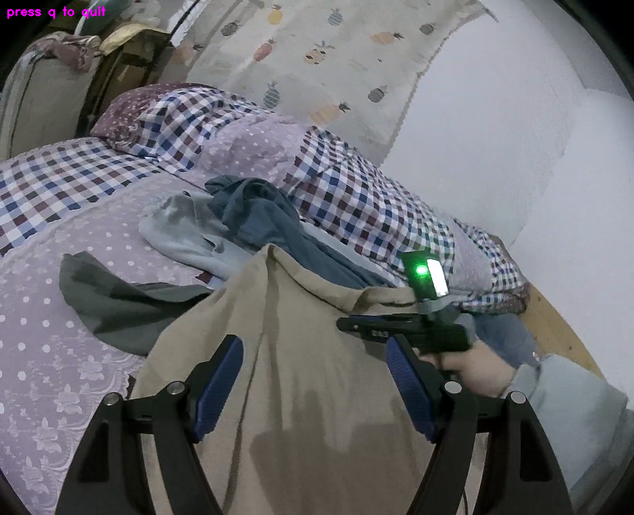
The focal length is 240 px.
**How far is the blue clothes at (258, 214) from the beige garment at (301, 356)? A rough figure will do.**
approximately 239 mm

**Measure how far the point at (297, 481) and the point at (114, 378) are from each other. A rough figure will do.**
approximately 178 mm

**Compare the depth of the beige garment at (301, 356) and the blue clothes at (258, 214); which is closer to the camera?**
the beige garment

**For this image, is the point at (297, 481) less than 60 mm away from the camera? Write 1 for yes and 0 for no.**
0

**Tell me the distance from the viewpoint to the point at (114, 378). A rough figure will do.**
approximately 143 mm

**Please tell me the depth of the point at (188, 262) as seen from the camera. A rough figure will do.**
approximately 309 mm

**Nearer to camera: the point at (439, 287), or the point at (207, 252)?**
the point at (439, 287)

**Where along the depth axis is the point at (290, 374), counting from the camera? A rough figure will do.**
approximately 230 mm

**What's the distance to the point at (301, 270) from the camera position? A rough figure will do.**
approximately 372 mm

